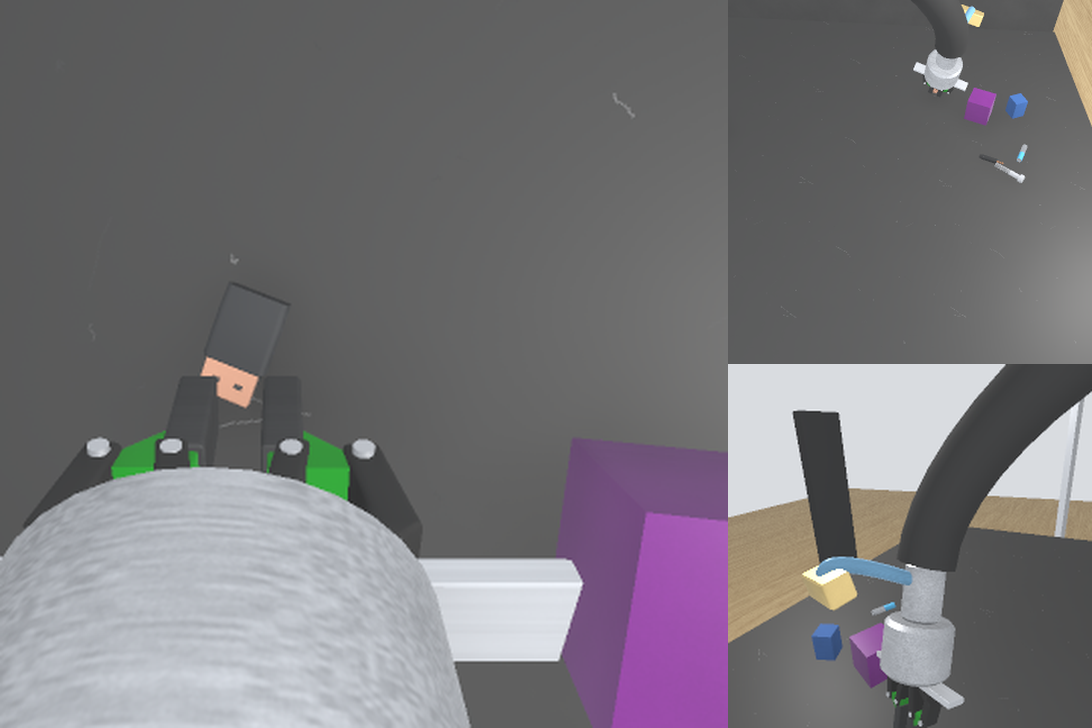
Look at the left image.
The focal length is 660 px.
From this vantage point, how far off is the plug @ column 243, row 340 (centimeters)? Approximately 16.3cm
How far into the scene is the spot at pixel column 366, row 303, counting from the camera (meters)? Approximately 0.167m
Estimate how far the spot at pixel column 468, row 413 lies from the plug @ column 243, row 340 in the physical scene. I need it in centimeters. Approximately 5.9cm
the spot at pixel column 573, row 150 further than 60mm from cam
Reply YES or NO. YES
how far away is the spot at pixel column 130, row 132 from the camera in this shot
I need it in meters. Approximately 0.163m
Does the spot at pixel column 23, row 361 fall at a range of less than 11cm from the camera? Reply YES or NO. NO
